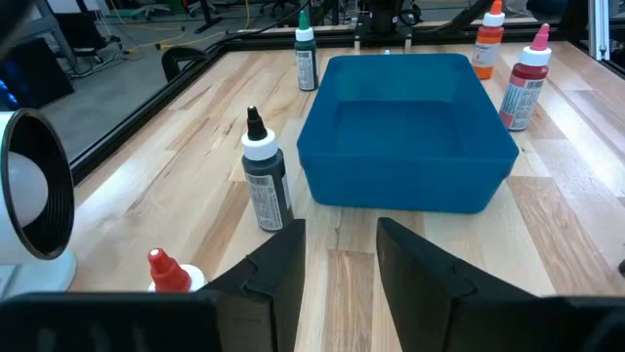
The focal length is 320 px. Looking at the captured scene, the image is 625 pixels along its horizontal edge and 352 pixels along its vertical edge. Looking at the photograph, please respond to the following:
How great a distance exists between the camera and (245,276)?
0.066m

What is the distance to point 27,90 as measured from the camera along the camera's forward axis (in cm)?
252.2

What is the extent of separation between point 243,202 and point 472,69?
0.310 meters

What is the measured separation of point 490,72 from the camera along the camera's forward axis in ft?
1.693

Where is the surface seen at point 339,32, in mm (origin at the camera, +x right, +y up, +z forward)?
(58, 343, 741)

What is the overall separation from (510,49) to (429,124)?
35.4 cm

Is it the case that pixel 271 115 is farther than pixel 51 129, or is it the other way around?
pixel 271 115

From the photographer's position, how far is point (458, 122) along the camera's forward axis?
1.335 feet

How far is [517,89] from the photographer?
364 mm

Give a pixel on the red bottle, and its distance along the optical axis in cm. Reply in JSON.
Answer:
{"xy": [168, 272], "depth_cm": 13.6}

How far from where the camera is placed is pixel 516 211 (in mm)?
289

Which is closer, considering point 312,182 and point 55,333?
point 55,333

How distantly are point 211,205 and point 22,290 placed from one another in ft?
0.535

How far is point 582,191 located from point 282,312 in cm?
35.0

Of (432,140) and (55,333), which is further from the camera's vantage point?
(432,140)

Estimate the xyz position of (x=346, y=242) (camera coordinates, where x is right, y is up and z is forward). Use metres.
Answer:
(0.028, -0.057, 0.282)

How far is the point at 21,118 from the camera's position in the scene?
0.695ft

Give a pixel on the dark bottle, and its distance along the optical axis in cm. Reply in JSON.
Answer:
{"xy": [266, 181], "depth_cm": 26.2}

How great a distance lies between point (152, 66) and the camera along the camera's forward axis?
10.683ft
